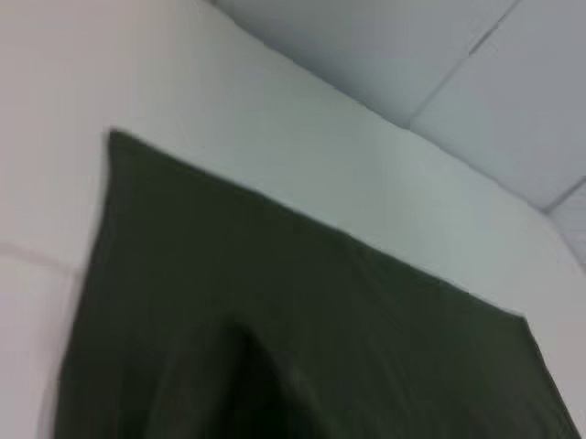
Input: Could you estimate how far pixel (62, 96) is from the camera, in centimetres?
Output: 44.6 cm
Input: How far are pixel (62, 96) and pixel (137, 349) from each other, in centimetres?
Output: 23.5 cm
Input: Judging from the image, how far is pixel (22, 379) from pixel (24, 98), in centimetres?
Output: 23.3 cm
Input: Which one is closer to the lens, pixel (22, 379) or pixel (137, 349), in this image?
Output: pixel (22, 379)
Input: What is the distance between pixel (461, 384) and pixel (40, 312), measured point to point, in centimetres?
Output: 35.7 cm
Input: Range to pixel (284, 337), in centimetres?
Output: 39.8 cm
Input: Of the two, pixel (461, 384) and pixel (24, 98), which is closest to the camera?
Output: pixel (24, 98)
Input: Guess how far pixel (40, 312) is from the lens. (in centimetres)
Output: 30.0 cm
